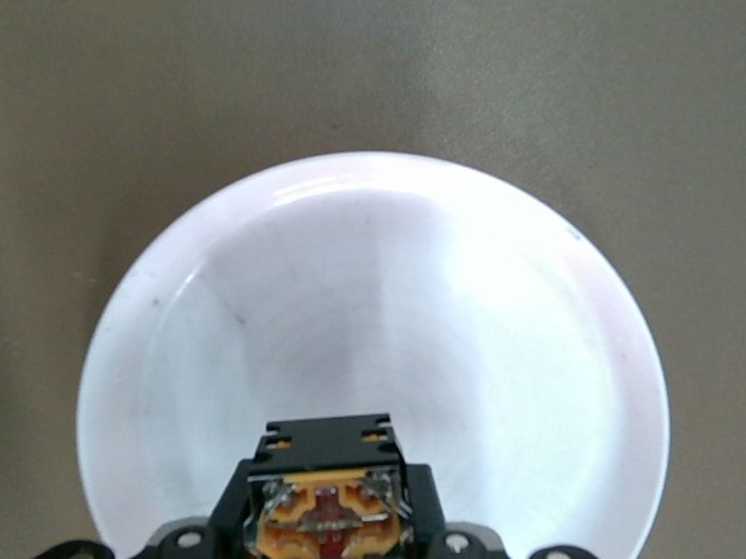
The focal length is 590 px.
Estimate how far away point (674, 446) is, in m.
0.203
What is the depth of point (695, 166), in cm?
18.5
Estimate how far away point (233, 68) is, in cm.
18.1
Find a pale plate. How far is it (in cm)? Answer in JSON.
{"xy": [406, 286], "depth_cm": 18.9}
